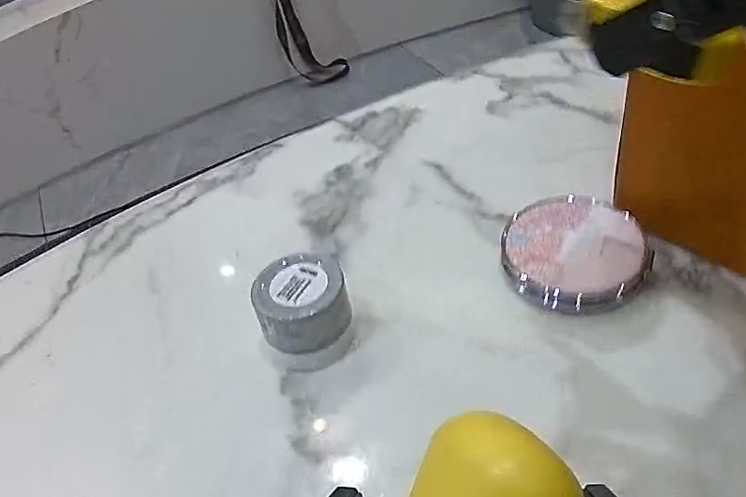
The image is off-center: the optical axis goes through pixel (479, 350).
**Estimate the camera-relative 3D coordinates of the grey tape roll. Units: cm. Axes: x right, y down, z forward.**
[-7.1, -1.2, 27.8]

